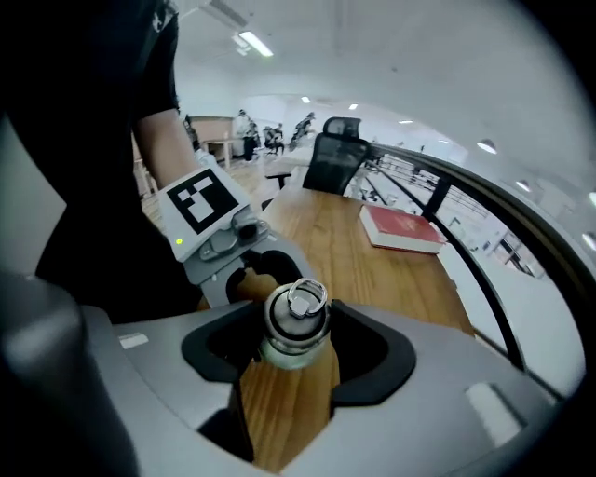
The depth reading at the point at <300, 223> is 402 millimeters.
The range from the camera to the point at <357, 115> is 3188 millimeters.
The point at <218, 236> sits 123 millimeters from the camera.
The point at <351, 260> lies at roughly 306 millimeters from the camera.
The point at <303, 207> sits 478 millimeters from the camera.
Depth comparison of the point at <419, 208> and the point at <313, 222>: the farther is the point at <419, 208>.
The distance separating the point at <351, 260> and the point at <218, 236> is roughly 276 millimeters.
